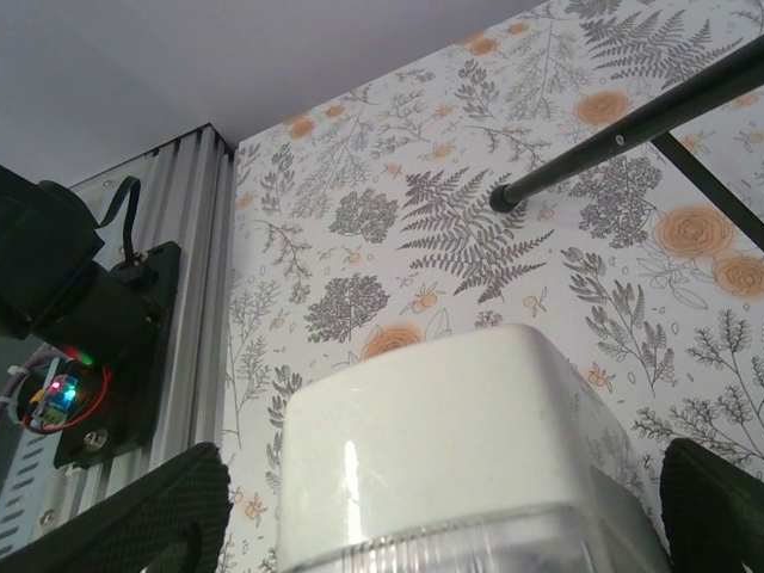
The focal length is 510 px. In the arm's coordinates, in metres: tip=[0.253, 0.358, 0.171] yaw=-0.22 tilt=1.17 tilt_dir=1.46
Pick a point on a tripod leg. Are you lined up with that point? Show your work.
Tripod leg: at (694, 96)
Going straight down, the gripper lands at: (448, 473)
Error right in the image: about 0.081 m
Error up in the image: about 0.124 m
Image right, in the arm's axes = (cos(yaw), sin(yaw)) = (cos(-0.22), sin(-0.22)) = (0.976, -0.218)
Image up, in the arm's axes = (-sin(yaw), cos(yaw)) = (0.218, 0.976)
Move = error right * image right + error up * image up = 0.081 * (0.976, -0.218) + 0.124 * (0.218, 0.976) = (0.106, 0.103) m
Target = tip + move = (0.253, 0.358) + (0.106, 0.103) = (0.359, 0.461) m
Distance to move = sqrt(0.106^2 + 0.103^2) = 0.148 m
Lined up (within 0.02 m)? 0.148 >= 0.02, so no
